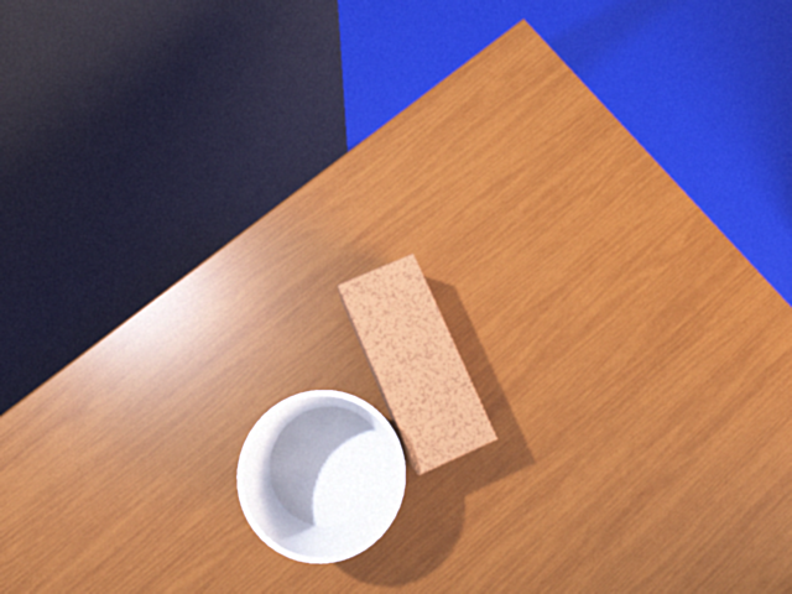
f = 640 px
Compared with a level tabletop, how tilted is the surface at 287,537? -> ~86°.
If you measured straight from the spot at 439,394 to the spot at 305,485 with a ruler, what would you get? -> ~0.138m.
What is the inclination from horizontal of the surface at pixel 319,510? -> ~0°.
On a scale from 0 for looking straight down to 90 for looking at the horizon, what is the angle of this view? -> ~11°.
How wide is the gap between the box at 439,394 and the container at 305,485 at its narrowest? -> ~0.005m.
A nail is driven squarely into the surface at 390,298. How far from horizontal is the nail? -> ~90°.
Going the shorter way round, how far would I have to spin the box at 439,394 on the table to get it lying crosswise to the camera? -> ~66°.
